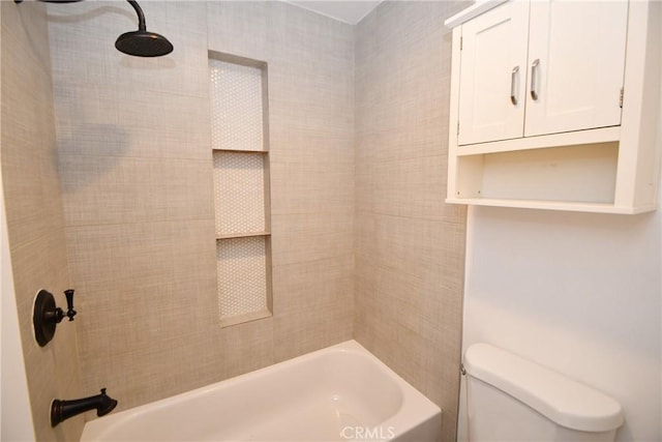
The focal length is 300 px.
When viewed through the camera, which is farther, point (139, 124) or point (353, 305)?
point (353, 305)

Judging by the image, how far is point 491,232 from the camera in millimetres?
1154

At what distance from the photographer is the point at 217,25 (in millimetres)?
1399

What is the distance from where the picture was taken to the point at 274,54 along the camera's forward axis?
5.08 feet

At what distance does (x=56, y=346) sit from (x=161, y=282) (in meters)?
0.46

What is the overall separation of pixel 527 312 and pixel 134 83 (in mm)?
1787

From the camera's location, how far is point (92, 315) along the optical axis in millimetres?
1292

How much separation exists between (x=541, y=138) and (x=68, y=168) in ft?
5.49

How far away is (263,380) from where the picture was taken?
1653 mm

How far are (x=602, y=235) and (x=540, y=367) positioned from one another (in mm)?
480

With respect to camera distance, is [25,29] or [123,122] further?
[123,122]

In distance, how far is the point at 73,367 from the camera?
3.93 ft

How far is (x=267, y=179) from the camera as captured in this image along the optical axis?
1654mm

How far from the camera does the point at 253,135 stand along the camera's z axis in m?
1.65

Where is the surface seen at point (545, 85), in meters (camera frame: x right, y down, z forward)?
(0.60, -0.38, 0.84)

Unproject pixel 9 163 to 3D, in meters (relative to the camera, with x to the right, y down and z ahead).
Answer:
(-0.80, -0.14, 0.75)

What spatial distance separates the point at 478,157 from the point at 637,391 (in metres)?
0.83

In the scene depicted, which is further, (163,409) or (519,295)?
(163,409)

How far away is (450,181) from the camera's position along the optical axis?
1111mm

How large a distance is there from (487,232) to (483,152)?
335 millimetres

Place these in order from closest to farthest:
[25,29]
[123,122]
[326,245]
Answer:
[25,29] → [123,122] → [326,245]

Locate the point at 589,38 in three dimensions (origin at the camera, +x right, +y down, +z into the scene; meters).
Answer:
(0.65, -0.46, 0.76)

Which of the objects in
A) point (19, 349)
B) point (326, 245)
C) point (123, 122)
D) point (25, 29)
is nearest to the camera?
point (19, 349)
